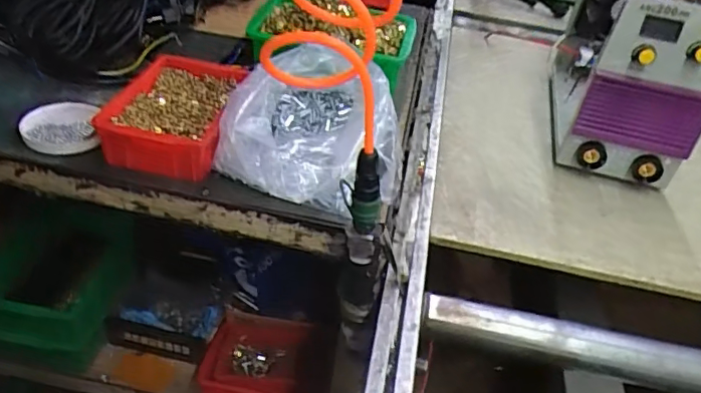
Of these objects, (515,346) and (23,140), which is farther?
(23,140)

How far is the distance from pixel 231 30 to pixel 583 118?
56.5 cm

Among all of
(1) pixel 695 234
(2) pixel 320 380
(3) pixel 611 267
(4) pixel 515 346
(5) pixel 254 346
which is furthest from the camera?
(5) pixel 254 346

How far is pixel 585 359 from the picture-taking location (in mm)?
582

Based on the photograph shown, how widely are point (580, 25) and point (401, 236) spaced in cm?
58.1

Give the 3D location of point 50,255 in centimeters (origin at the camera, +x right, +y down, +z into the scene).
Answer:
(-49.5, 9.7, 93.3)

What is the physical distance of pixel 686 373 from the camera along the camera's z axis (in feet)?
1.873

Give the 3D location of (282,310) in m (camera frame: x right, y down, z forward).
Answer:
(-0.117, 0.197, 0.978)

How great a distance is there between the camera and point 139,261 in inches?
38.13

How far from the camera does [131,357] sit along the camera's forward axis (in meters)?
0.929

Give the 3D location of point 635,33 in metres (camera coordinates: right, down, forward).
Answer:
(0.341, -0.195, 0.677)

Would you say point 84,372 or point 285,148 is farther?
point 84,372

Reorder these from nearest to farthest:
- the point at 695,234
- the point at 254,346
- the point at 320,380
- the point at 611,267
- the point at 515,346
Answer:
the point at 515,346 → the point at 611,267 → the point at 695,234 → the point at 320,380 → the point at 254,346

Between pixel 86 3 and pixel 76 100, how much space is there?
17.3 centimetres

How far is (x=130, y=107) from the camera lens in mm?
680

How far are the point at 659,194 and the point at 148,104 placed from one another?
68.1 centimetres

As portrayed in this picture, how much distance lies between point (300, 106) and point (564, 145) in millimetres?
367

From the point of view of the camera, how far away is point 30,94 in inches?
30.68

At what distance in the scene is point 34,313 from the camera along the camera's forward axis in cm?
81.7

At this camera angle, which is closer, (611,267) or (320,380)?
(611,267)

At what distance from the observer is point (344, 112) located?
79.9 cm

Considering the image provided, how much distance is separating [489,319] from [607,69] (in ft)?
1.140

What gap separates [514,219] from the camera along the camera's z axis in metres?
0.704
